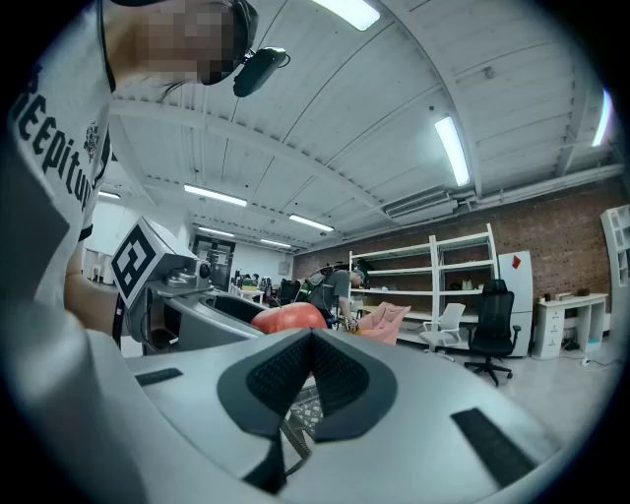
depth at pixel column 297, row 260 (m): 4.96
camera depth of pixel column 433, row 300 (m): 1.85
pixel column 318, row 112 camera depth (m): 1.18
